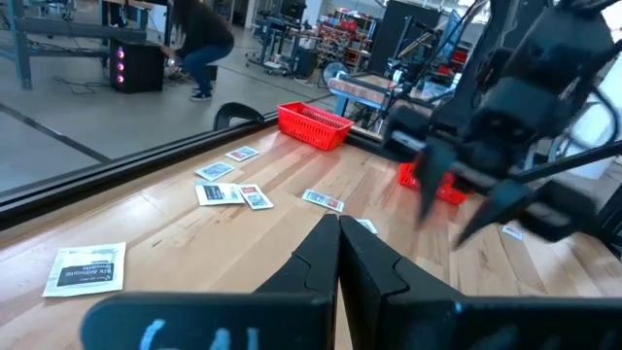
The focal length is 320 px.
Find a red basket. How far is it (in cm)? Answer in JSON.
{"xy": [307, 122], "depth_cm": 66.0}
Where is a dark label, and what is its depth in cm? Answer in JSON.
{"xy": [95, 272], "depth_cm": 25.9}
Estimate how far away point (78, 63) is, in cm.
321.9
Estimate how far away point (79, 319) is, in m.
0.221
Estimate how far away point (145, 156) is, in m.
0.422
